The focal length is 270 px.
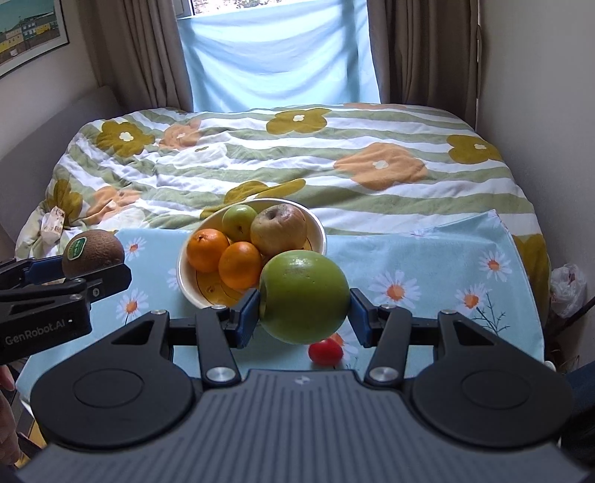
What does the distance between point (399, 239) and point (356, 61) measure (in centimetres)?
136.9

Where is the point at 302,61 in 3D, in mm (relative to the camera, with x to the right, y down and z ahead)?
(7, -946, 1367)

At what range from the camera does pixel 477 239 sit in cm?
36.0

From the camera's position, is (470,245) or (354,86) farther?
(354,86)

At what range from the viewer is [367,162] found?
2.792ft

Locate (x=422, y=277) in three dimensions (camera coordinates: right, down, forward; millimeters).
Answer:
(154, 62, 325)

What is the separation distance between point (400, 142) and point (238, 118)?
0.728 m

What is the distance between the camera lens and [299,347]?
0.930ft

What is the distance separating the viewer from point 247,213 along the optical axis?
37.8 cm

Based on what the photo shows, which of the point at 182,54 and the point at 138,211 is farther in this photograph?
the point at 182,54

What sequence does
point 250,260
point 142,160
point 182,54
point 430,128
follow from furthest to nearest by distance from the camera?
point 182,54 > point 142,160 > point 430,128 > point 250,260

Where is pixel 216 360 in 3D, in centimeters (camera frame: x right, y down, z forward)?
(-2.2, 3.4, 6.4)

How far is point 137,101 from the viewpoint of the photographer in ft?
4.614

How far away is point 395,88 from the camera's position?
1.306 m

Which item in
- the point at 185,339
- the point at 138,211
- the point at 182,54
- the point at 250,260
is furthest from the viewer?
the point at 182,54

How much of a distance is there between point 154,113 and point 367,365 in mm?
1671

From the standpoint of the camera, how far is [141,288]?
0.368 m

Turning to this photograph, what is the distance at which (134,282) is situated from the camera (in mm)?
377

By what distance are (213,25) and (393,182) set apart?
1392mm

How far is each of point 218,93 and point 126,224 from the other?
1.130 meters

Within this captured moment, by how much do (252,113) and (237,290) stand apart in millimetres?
1093

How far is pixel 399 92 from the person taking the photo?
131.9cm

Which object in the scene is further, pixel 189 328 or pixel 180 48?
pixel 180 48
